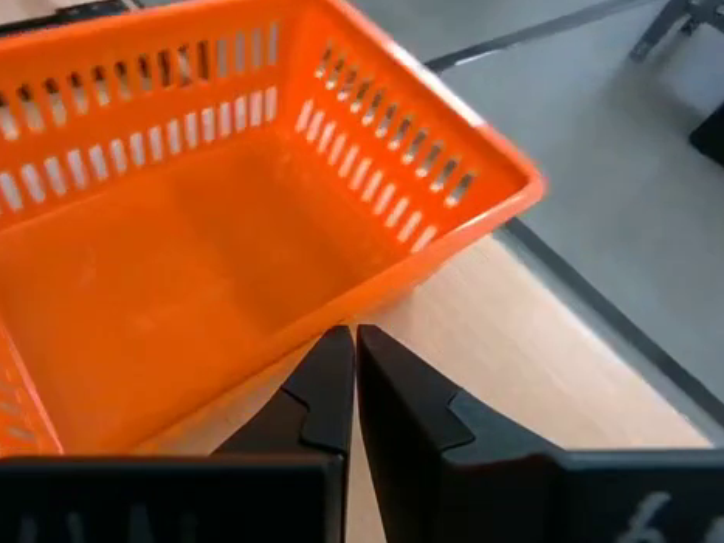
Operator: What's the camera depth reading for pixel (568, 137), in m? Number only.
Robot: 1.90
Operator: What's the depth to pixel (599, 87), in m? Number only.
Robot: 2.16
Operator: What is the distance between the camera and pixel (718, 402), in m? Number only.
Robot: 1.40
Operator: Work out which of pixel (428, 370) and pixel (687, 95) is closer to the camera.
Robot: pixel (428, 370)
